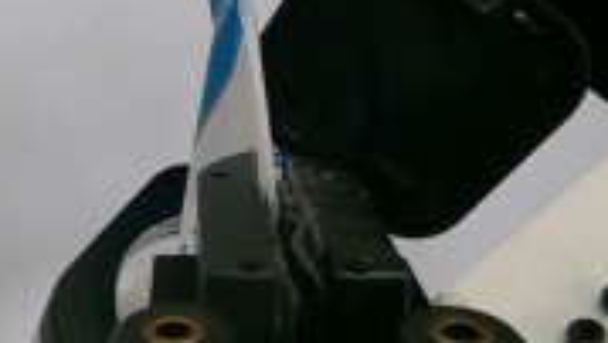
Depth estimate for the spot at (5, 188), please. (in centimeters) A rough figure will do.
approx. 27 centimeters
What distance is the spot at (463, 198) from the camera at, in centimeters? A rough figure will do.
approx. 20 centimeters
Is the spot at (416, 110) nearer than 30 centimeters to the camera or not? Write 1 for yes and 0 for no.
1
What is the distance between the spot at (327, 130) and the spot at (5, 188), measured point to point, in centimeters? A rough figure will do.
approx. 13 centimeters
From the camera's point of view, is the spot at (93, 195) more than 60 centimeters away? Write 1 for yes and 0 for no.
0
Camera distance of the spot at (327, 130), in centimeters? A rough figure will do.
approx. 21 centimeters
